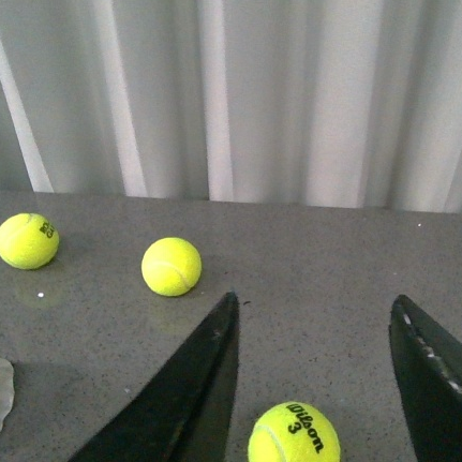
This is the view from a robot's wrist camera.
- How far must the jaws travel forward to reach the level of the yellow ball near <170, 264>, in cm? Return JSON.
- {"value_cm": 30.3}
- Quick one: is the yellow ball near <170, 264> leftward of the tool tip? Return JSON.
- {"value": true}
